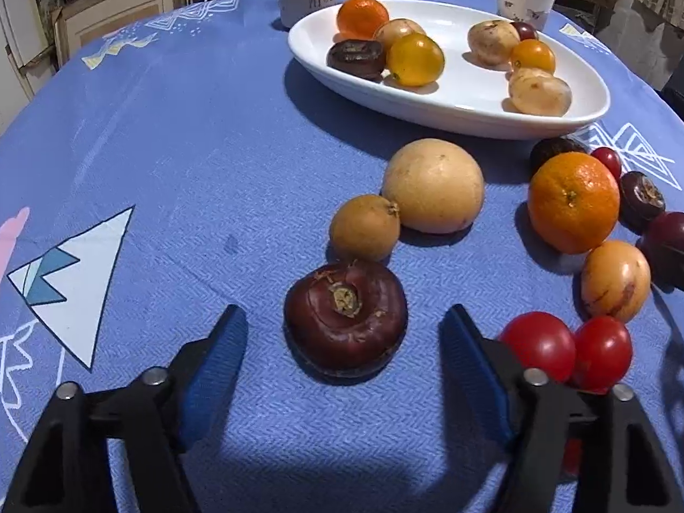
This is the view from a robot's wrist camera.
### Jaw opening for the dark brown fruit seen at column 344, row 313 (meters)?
About 0.040 m, judging by the image.

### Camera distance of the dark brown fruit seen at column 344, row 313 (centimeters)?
Estimated at 10.3 cm.

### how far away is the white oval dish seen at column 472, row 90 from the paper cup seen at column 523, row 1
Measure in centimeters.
They're about 17.5 cm apart.

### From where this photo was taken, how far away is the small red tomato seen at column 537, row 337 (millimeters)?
The depth is 89 mm.

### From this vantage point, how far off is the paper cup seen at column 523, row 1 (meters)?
Estimated at 0.249 m.

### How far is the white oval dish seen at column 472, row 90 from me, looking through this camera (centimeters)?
Roughly 21.1 cm.

